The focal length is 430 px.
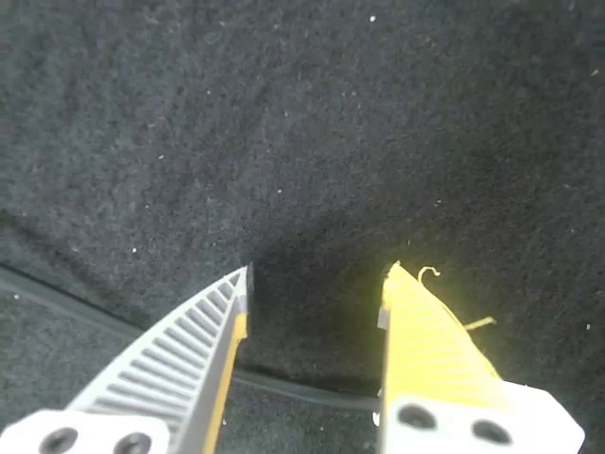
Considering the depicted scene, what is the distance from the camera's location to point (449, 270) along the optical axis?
12.7cm

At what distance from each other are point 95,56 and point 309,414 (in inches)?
4.76

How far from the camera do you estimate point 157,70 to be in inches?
4.27

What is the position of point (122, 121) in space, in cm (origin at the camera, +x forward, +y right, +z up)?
(11.1, -4.4, 2.6)

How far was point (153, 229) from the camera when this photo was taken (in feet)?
0.391

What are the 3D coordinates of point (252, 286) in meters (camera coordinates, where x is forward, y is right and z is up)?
(0.124, -0.011, -0.019)

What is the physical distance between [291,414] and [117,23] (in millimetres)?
123

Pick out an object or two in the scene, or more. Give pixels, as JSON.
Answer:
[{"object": "thin black cord", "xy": [294, 387]}]

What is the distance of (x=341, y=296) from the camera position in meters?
0.128

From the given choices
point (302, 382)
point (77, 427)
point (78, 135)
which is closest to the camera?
point (77, 427)

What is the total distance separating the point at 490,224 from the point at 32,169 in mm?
126

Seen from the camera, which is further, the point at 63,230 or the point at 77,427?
the point at 63,230

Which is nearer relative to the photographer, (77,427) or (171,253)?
(77,427)

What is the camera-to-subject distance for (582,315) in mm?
134

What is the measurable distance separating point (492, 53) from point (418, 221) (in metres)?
0.048

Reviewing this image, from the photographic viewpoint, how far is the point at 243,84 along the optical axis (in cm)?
11.0

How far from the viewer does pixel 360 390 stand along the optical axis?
0.449 feet

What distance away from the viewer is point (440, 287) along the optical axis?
12.8cm
